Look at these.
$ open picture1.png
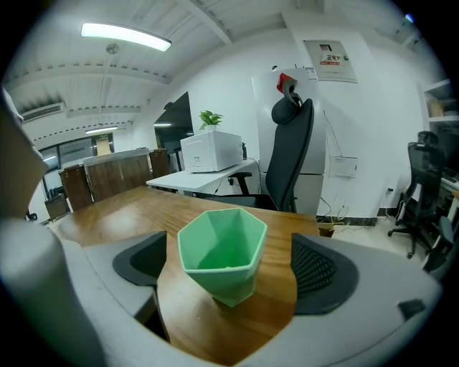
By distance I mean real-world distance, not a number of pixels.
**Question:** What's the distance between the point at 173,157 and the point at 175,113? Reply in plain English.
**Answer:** The real-world distance between the point at 173,157 and the point at 175,113 is approximately 2.7 ft.

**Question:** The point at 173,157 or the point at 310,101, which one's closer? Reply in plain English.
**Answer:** When the point at 310,101 and the point at 173,157 are compared by distance to the camera, the closer is the point at 310,101.

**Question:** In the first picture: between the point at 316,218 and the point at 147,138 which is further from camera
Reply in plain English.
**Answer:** Depth comparison of the point at 316,218 and the point at 147,138: the farther is the point at 147,138.

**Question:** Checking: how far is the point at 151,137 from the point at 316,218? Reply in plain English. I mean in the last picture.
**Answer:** From the point at 151,137 to the point at 316,218 it is 13.8 ft.

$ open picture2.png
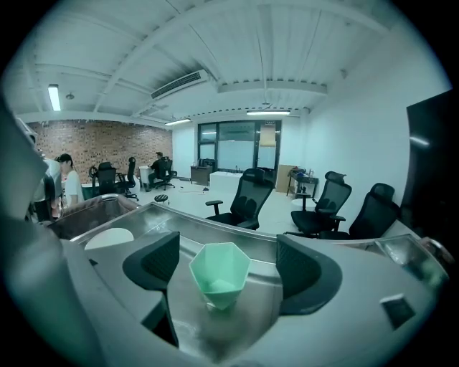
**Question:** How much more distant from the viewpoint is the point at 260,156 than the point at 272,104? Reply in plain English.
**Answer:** Taking the point at 272,104 as the reference, the point at 260,156 is farther away by 3.6 ft.

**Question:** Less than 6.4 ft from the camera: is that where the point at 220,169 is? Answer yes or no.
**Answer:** no

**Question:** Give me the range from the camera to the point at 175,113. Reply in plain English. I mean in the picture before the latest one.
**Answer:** The range from the camera to the point at 175,113 is 4.4 ft.

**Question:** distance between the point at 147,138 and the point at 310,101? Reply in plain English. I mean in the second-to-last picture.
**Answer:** The point at 310,101 lies at a distance from the point at 147,138 of about 13.5 ft.

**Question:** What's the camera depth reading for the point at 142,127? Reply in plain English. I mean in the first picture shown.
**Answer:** The distance from the camera to the point at 142,127 is 9.8 ft.

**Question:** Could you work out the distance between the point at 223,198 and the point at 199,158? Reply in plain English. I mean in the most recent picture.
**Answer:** The distance of the point at 223,198 from the point at 199,158 is about 8.3 ft.

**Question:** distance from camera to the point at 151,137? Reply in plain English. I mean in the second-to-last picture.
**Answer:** The range from the camera to the point at 151,137 is 9.3 ft.

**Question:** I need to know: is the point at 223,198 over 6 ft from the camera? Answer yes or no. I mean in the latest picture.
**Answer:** yes

